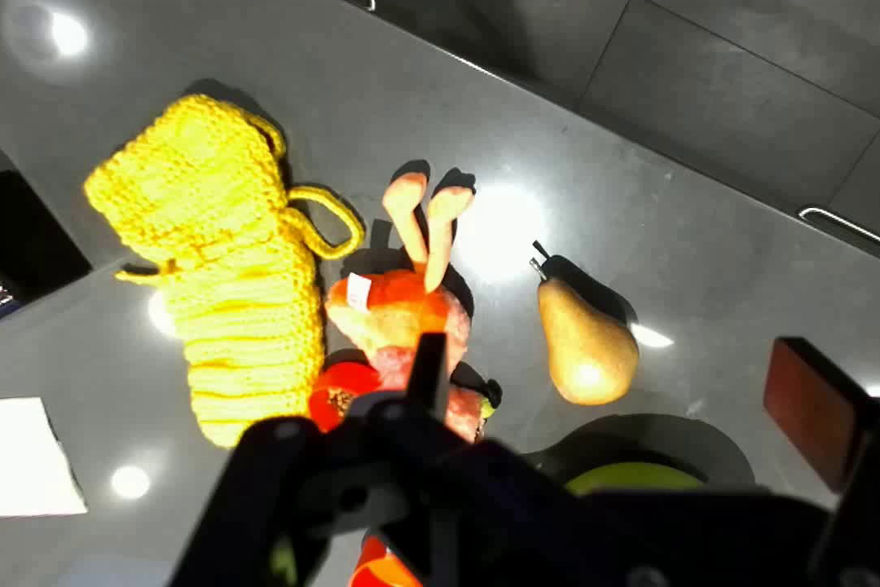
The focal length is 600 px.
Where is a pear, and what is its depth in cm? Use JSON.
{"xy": [593, 349], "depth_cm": 42.1}
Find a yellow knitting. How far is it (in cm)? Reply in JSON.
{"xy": [191, 198], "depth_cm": 43.5}
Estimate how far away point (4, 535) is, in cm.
60.3
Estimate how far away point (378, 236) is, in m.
0.464
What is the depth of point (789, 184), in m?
1.356
